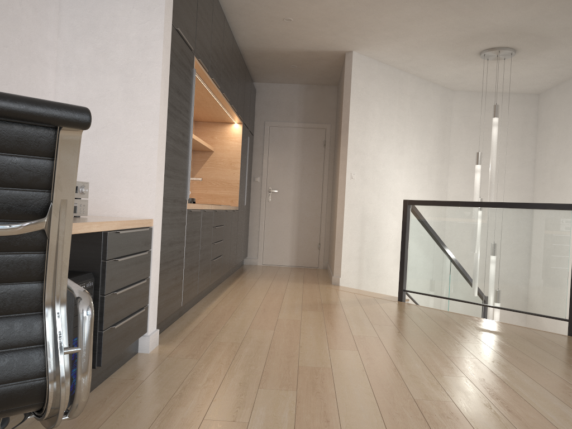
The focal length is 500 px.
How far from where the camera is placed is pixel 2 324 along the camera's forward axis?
87cm

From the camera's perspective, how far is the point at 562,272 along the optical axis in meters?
3.82

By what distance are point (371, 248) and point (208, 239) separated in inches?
96.3

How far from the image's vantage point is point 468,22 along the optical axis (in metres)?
4.68

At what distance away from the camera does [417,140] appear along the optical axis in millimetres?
6637

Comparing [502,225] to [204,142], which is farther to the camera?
[204,142]

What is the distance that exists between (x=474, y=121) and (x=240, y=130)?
11.4 feet

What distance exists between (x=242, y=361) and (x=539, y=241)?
2.65 meters

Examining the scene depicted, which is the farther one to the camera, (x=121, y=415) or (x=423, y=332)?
(x=423, y=332)

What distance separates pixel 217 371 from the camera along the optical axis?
252cm

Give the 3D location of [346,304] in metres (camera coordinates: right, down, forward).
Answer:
(0.55, 0.83, 4.55)

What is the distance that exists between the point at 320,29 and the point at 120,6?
273 cm

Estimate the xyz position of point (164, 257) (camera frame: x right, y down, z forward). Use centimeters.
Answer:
(-74, 26, 302)

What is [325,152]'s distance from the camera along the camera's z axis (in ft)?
23.9

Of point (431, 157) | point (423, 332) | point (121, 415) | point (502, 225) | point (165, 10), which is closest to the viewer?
point (121, 415)

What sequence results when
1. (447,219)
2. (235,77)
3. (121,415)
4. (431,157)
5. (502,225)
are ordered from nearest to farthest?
(121,415), (502,225), (447,219), (235,77), (431,157)

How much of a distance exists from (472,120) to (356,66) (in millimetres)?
2418

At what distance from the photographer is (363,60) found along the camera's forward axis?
229 inches

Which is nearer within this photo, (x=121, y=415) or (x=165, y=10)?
(x=121, y=415)

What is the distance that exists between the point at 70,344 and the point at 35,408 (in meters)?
1.09

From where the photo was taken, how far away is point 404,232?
15.9 feet

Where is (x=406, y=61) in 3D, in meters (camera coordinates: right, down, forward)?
(1.45, -1.84, 5.94)

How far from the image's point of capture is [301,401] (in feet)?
7.16
